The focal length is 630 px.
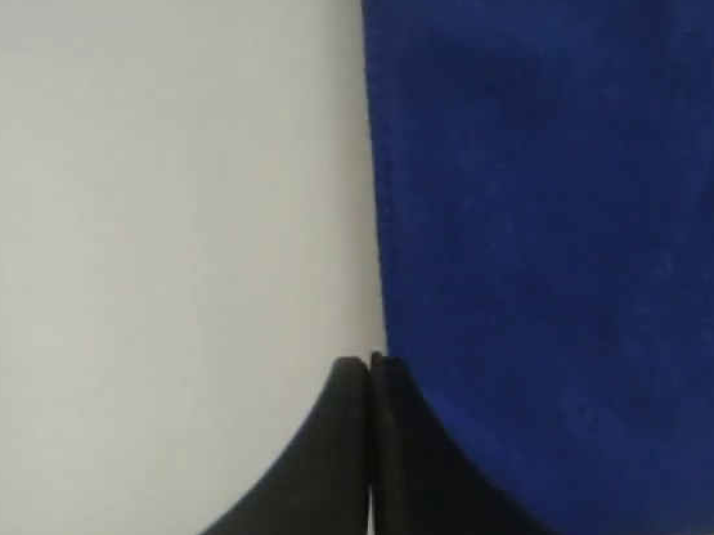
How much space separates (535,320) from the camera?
18.3 centimetres

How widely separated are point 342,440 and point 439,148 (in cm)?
10.5

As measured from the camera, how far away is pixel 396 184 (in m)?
0.173

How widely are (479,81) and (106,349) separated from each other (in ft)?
0.420

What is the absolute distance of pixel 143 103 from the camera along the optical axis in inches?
6.79

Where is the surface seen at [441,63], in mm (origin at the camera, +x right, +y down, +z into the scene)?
(23, -55, 168)

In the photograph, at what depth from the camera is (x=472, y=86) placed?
0.556ft

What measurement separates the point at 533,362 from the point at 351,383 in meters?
0.096

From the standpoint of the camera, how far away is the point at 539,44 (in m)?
0.170

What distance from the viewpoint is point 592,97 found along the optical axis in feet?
0.568

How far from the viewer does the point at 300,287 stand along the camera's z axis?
18.6 cm

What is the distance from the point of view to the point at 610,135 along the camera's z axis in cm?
17.5

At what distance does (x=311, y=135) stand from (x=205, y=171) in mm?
32

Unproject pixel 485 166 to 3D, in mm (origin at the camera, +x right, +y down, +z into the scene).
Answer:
(35, -28, 173)

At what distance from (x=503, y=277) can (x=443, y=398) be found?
39mm

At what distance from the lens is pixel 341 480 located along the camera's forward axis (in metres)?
0.078

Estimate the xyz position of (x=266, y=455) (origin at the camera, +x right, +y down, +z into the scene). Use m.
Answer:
(-0.027, 0.056, 0.193)

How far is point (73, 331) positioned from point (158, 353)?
0.078 ft
